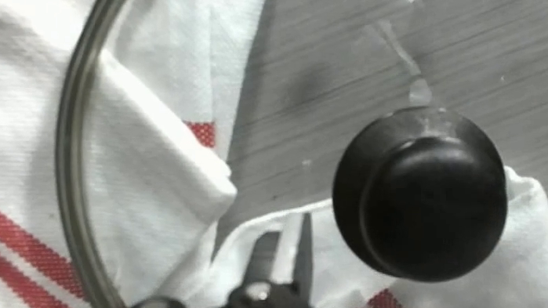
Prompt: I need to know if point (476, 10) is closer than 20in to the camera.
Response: Yep.

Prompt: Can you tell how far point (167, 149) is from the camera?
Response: About 8.4in.

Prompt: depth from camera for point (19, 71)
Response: About 8.7in.

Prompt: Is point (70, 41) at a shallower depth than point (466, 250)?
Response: Nope.

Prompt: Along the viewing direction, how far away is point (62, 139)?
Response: About 8.6in.

